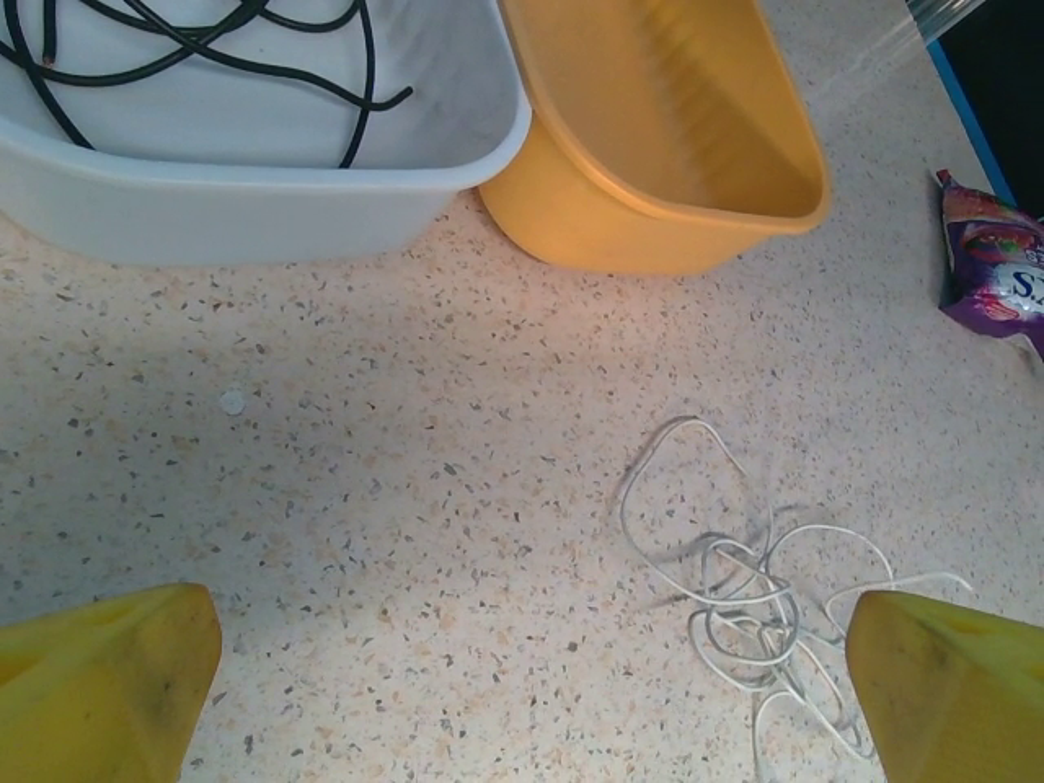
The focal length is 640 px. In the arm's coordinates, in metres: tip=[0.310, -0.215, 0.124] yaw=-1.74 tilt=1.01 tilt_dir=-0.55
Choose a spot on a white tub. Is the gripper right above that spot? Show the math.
White tub: at (216, 172)
Going straight down, the gripper lands at: (334, 650)
Gap right in the image ≈ -0.057 m
Gap up in the image ≈ 0.098 m
Image right, in the arm's axes = (cos(yaw), sin(yaw)) = (cos(-1.74), sin(-1.74)) = (-0.168, -0.986)
Image up, in the arm's axes = (-sin(yaw), cos(yaw)) = (0.986, -0.168)
Move = gap right × image right + gap up × image up = -0.057 × (-0.168, -0.986) + 0.098 × (0.986, -0.168) = (0.106, 0.040) m
New position = tip + move = (0.310, -0.215) + (0.106, 0.040) = (0.416, -0.175) m
Distance to move = √(0.106² + 0.040²) = 0.113 m
Lined up (within 0.02 m)? 0.113 ≥ 0.02, so no
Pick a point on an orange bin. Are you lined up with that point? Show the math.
Orange bin: at (672, 154)
Going straight down, the gripper lands at: (334, 650)
Gap right in the image ≈ 0.143 m
Gap up in the image ≈ 0.249 m
Image right, in the arm's axes = (cos(yaw), sin(yaw)) = (cos(-1.74), sin(-1.74)) = (-0.168, -0.986)
Image up, in the arm's axes = (-sin(yaw), cos(yaw)) = (0.986, -0.168)
Move = gap right × image right + gap up × image up = 0.143 × (-0.168, -0.986) + 0.249 × (0.986, -0.168) = (0.221, -0.183) m
New position = tip + move = (0.310, -0.215) + (0.221, -0.183) = (0.531, -0.398) m
Distance to move = √(0.221² + (-0.183)²) = 0.287 m
Lined up (within 0.02 m)? 0.287 ≥ 0.02, so no
